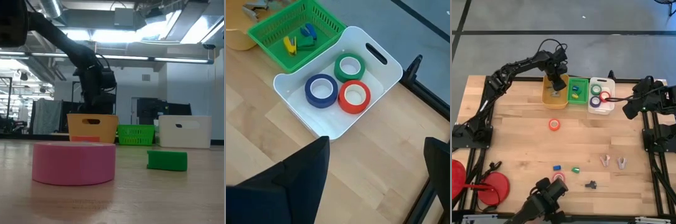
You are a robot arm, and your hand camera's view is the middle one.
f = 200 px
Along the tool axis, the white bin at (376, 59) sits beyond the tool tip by 0.312m.
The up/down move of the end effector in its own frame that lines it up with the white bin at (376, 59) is 0.012m up.
